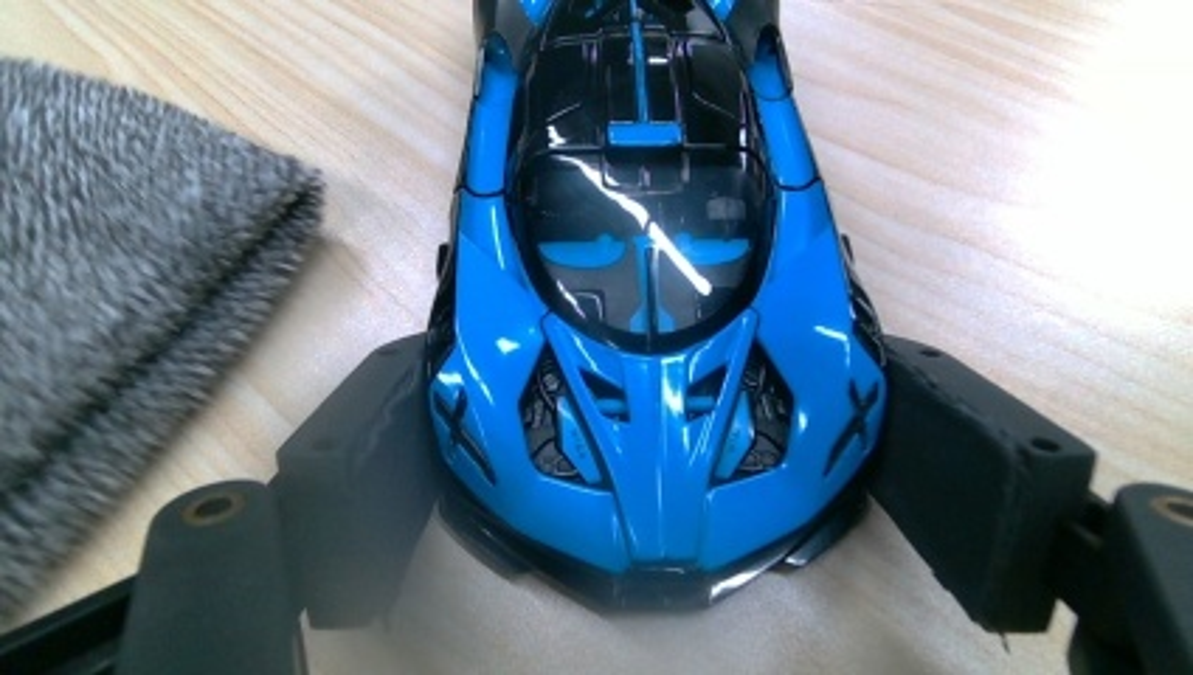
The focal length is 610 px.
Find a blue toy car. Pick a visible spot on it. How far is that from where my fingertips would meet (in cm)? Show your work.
Where the fingertips would meet: at (643, 372), depth ≈ 11.2 cm
Blue toy car: at (656, 395), depth ≈ 7.7 cm
Forward = object depth - fingertip depth = 7.7 - 11.2 = -3.5 cm
Right of the fingertips ≈ -0.1 cm
Down from the fingertips ≈ 0.1 cm
Total distance = sqrt(forward^2 + right^2 + down^2) = sqrt((-3.5)^2 + (-0.1)^2 + 0.1^2) = 3.5 cm
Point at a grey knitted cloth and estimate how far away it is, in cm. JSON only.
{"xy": [158, 217], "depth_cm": 11.0}
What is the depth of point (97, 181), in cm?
11.3
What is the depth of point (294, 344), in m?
0.115
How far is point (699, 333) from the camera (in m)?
0.079
